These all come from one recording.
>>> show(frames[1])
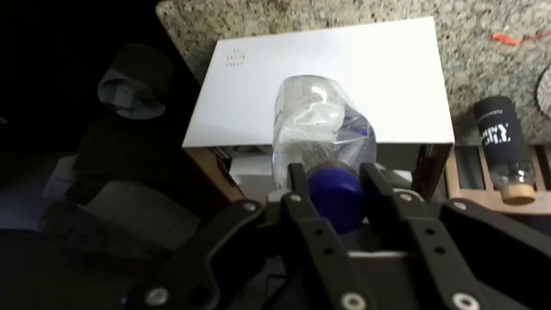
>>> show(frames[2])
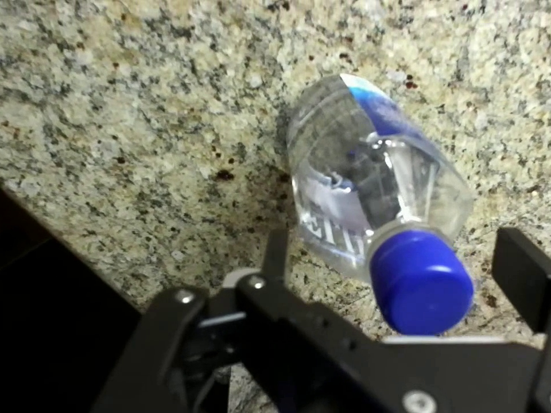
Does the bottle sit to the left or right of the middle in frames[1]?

right

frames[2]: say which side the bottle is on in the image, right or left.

right

